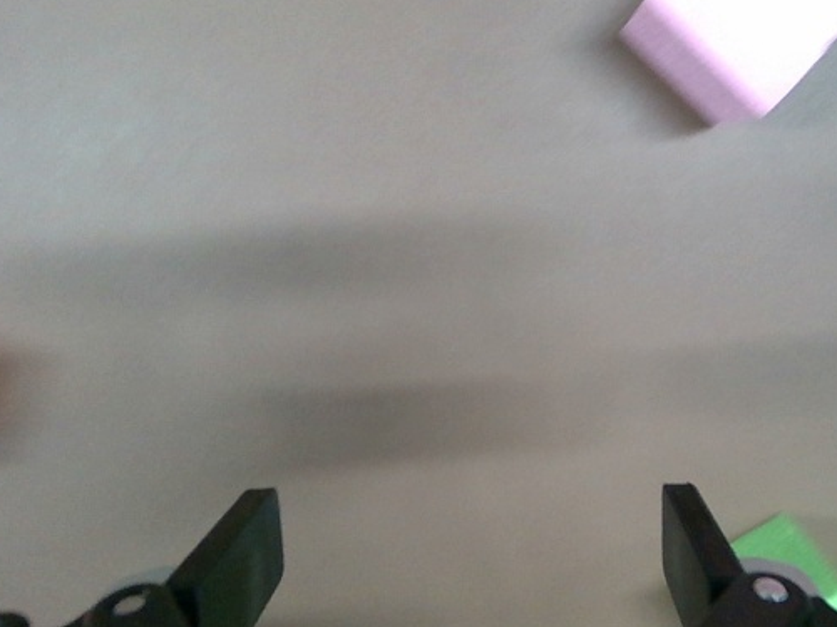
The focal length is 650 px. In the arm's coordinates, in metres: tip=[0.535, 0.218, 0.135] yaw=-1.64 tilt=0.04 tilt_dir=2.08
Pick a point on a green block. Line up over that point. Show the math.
Green block: at (790, 545)
Where the gripper would land: (499, 346)
Gap right in the picture ≈ 0.135 m
Gap up in the picture ≈ -0.092 m
Picture right, in the arm's axes = (cos(yaw), sin(yaw)) = (cos(-1.64), sin(-1.64)) = (-0.069, -0.998)
Picture up, in the arm's axes = (-sin(yaw), cos(yaw)) = (0.998, -0.069)
Move = gap right · picture right + gap up · picture up = 0.135 · (-0.069, -0.998) + (-0.092) · (0.998, -0.069) = (-0.101, -0.128) m
Goal = tip + move = (0.535, 0.218) + (-0.101, -0.128) = (0.434, 0.090) m
Length of the move = √((-0.101)² + (-0.128)²) = 0.163 m
Lined up before the move (within 0.02 m)? 0.163 ≥ 0.02, so no
